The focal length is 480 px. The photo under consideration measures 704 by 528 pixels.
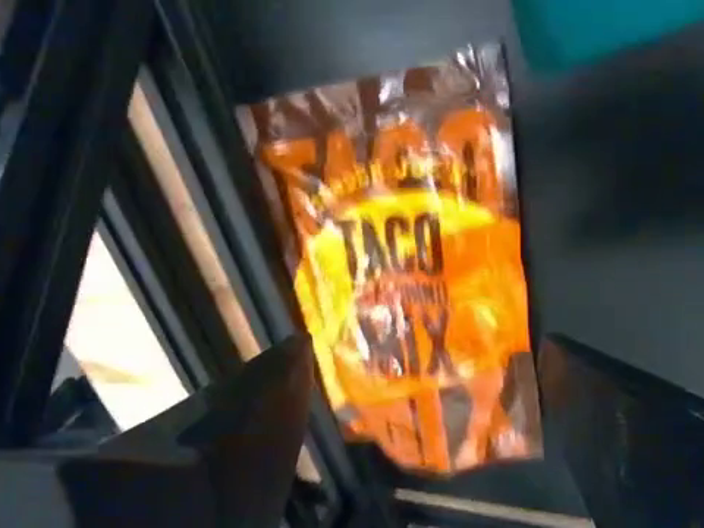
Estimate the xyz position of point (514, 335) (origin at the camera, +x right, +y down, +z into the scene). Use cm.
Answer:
(5.3, 2.3, 15.1)

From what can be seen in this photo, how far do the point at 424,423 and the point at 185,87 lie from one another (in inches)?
5.58

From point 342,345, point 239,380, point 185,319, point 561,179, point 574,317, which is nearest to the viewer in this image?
point 239,380

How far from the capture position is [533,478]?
0.186m

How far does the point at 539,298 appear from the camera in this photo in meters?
0.149

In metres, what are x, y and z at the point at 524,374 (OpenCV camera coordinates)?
(0.059, 0.038, 0.157)

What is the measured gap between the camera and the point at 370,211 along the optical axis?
15.0 cm

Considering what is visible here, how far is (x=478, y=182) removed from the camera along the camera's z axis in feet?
0.435

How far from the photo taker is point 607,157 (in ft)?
0.390

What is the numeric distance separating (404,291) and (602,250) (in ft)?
0.203

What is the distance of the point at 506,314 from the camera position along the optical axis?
0.488 ft

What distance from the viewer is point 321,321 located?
0.588 feet

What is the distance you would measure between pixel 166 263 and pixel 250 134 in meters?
0.072

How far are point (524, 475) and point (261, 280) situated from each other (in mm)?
130

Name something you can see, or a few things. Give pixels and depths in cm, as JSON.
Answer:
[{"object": "flat packet", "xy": [402, 286], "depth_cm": 15.7}]

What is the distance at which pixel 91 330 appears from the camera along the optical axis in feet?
0.850

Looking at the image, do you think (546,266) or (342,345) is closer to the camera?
(546,266)
